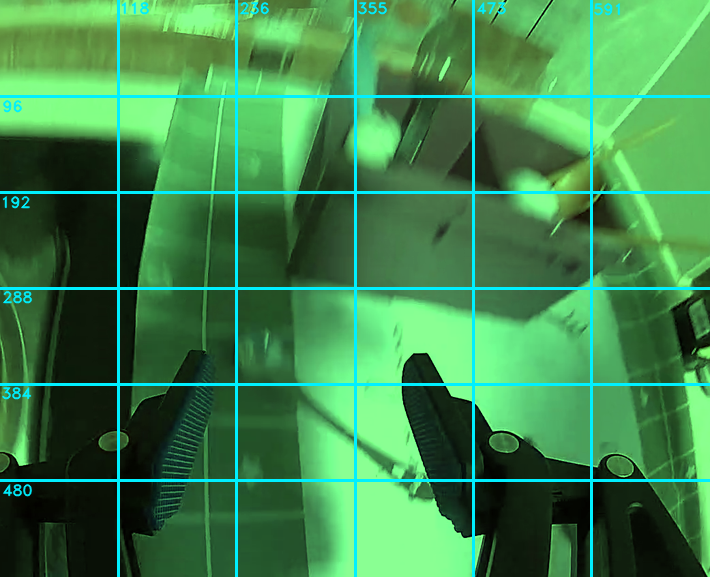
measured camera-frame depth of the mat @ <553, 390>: 0.278 meters
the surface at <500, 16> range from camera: 0.277 meters
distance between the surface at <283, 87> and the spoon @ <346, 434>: 0.262 meters
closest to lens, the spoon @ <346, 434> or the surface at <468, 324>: the spoon @ <346, 434>
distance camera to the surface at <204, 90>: 0.280 meters
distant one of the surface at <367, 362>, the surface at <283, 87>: the surface at <283, 87>
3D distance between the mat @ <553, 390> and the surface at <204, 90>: 0.345 meters
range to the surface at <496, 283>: 0.238 meters
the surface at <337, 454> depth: 0.208 meters
